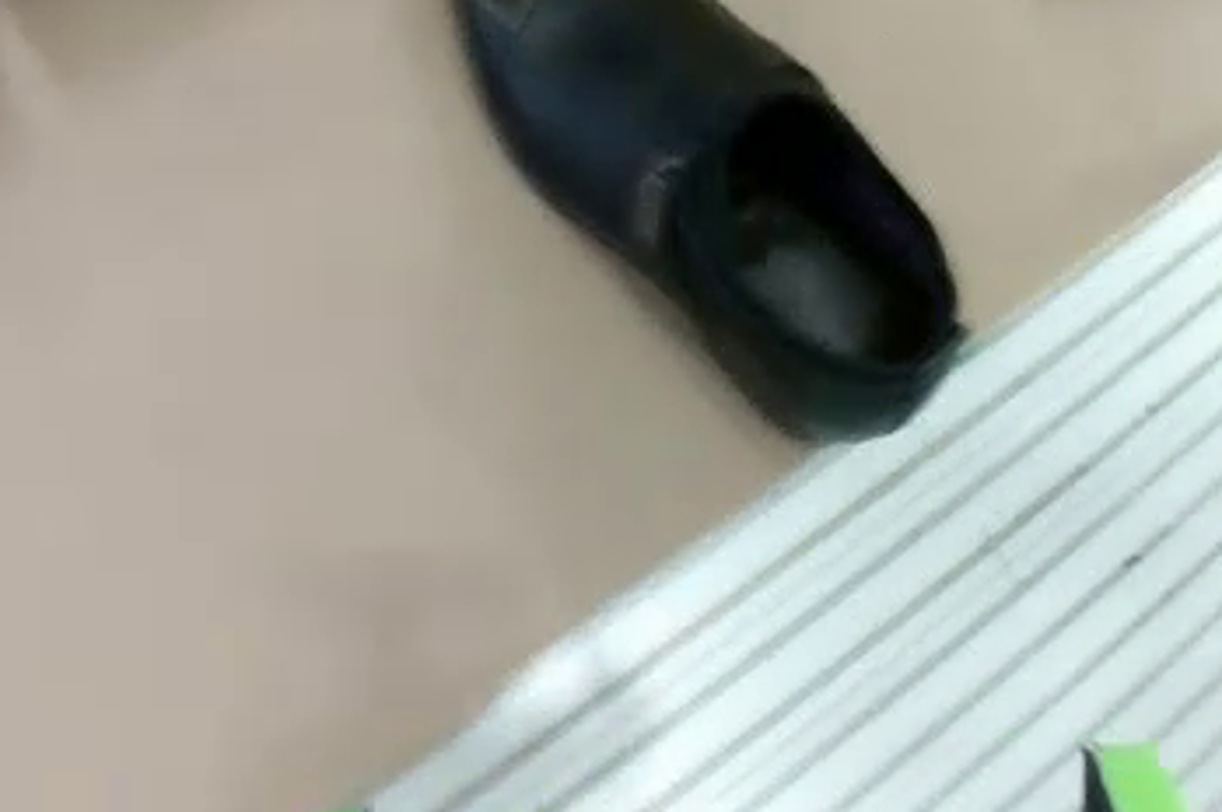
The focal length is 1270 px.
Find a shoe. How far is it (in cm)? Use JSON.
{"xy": [653, 117], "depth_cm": 43.0}
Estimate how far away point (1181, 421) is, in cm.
70.2
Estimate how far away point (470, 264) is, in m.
0.477
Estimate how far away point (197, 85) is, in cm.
45.8
